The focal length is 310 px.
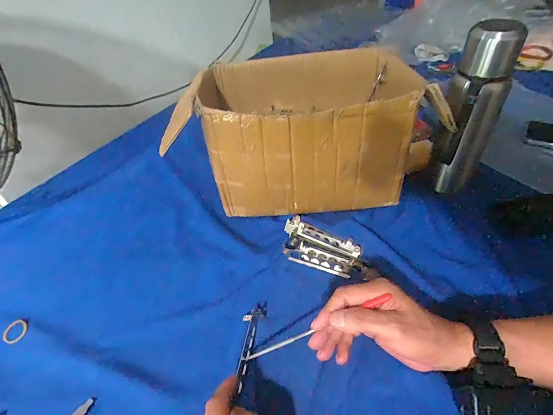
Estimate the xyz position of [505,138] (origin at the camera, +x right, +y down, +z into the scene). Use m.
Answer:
(0.437, -0.132, 0.600)

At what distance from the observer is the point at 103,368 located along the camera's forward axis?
377 mm

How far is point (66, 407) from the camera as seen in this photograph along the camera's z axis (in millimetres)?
350

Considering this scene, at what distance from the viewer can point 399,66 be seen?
0.481 metres

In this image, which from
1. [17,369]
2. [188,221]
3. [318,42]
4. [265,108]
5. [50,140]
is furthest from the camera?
[318,42]

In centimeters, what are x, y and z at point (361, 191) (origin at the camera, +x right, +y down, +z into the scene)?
(13.2, -2.5, 48.8)

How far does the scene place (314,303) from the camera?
41.5cm

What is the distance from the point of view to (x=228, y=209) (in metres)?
0.517

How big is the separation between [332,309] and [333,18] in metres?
1.018

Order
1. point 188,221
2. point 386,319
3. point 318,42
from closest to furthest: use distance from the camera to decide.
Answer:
1. point 386,319
2. point 188,221
3. point 318,42

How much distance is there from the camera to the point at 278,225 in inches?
20.17

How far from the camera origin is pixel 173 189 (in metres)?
0.617

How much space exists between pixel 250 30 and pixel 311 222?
0.977 metres

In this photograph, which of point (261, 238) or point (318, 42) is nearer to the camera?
point (261, 238)

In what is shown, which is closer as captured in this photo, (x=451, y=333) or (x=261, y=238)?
(x=451, y=333)

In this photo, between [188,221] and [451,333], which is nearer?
[451,333]

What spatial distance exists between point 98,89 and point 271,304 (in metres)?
0.861

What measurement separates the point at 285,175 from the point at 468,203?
1.050 feet

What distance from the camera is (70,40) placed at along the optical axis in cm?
81.5

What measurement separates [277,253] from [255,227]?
0.065m

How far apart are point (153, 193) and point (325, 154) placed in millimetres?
369

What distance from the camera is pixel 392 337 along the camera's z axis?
0.958 feet

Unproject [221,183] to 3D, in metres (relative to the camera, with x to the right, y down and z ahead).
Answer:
(-0.084, -0.037, 0.480)
